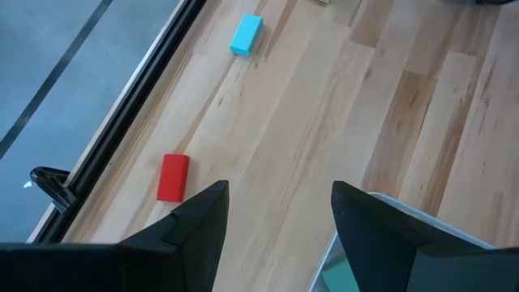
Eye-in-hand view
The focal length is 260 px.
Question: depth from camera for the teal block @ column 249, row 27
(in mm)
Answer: 383

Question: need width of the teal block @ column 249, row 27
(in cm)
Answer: 3.1

